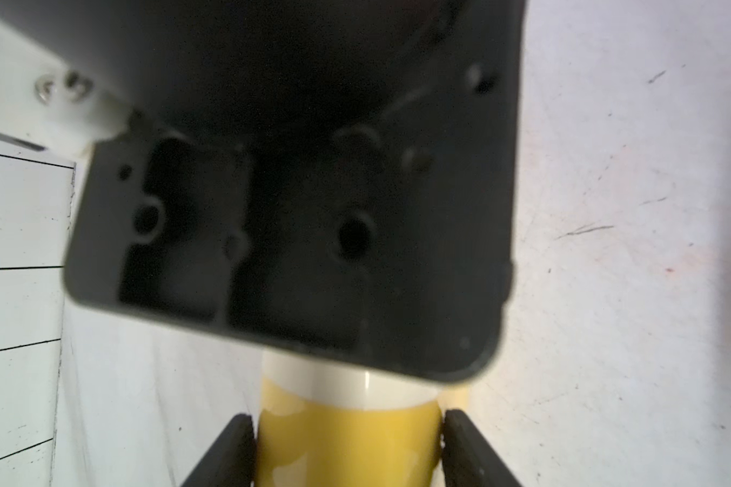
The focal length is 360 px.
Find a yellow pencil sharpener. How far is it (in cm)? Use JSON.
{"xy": [348, 460], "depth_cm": 7.3}
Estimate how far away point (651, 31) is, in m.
0.116
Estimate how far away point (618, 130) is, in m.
0.118
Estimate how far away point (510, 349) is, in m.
0.129
